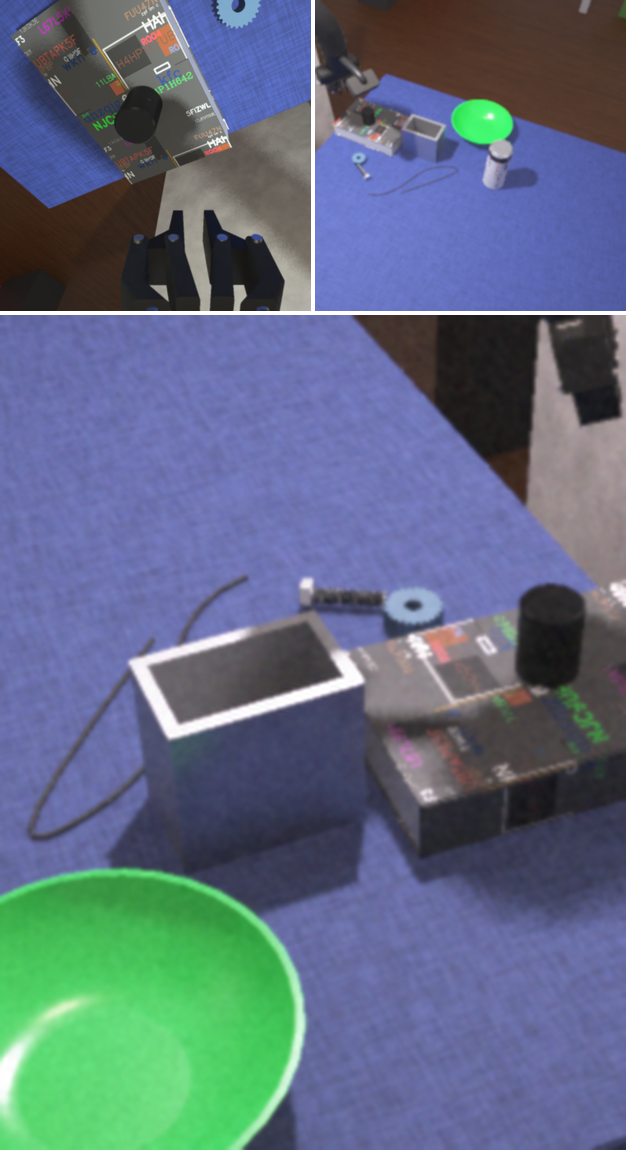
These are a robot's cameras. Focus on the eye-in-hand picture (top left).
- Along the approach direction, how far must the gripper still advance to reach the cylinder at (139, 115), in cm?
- about 7.0cm
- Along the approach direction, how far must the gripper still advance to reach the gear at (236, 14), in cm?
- about 10.9cm
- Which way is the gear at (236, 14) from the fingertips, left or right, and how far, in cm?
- 3.9cm right
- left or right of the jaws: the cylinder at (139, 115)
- left
